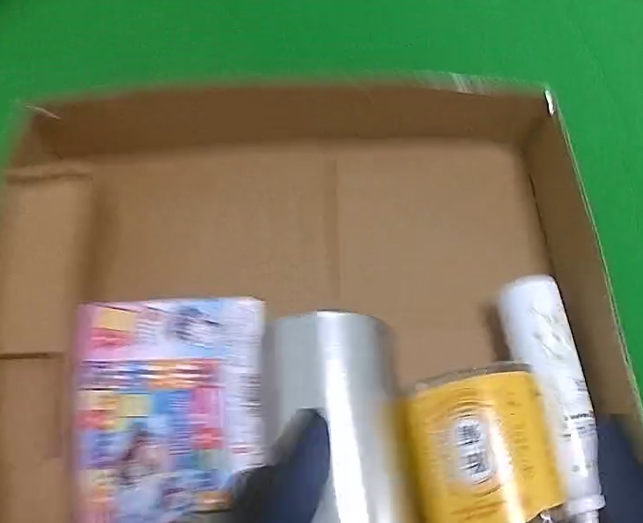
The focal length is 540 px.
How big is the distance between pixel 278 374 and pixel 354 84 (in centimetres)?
22.4

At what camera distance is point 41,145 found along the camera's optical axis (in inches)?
16.56

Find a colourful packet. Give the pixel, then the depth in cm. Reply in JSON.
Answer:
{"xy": [163, 407], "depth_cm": 31.0}

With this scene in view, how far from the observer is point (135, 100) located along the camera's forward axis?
1.316 feet

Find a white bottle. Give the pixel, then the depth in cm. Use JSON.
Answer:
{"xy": [546, 362], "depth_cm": 28.9}

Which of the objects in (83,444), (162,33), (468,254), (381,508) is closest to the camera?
(381,508)

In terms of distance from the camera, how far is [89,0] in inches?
22.94

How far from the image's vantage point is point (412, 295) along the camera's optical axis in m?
0.38

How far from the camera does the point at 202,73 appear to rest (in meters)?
0.50

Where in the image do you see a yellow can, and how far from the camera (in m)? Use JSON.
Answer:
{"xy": [480, 451], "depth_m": 0.247}

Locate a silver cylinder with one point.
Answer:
[339,442]

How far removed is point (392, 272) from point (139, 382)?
0.619ft

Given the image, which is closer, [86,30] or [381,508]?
[381,508]

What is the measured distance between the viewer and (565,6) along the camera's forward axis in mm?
564

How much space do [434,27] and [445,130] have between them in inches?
6.79

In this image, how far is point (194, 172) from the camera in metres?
0.43

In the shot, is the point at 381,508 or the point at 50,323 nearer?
the point at 381,508

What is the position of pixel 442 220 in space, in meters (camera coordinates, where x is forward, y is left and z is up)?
(0.402, -0.091, 0.031)

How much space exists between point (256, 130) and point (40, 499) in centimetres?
31.2

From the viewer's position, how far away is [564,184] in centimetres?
36.3

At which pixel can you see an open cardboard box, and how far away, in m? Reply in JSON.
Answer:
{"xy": [282, 107], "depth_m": 0.412}

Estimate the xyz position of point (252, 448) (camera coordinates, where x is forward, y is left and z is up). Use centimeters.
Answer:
(29.8, 4.3, -10.5)
